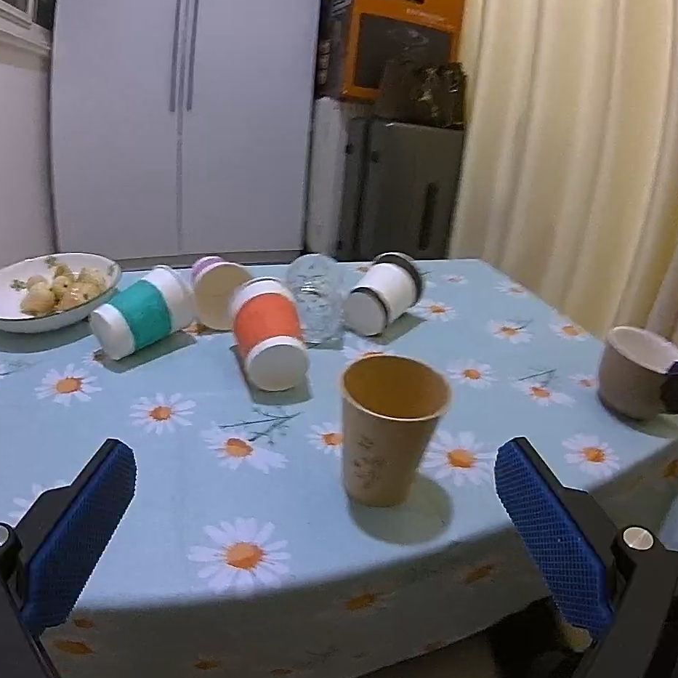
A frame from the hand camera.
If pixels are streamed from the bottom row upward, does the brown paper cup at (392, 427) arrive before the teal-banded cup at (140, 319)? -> yes
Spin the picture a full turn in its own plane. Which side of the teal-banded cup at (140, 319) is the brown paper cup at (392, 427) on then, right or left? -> right
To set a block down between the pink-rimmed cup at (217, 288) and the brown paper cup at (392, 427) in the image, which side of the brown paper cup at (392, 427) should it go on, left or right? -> left
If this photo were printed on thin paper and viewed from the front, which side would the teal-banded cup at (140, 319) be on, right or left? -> left
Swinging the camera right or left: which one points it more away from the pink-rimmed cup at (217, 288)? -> right
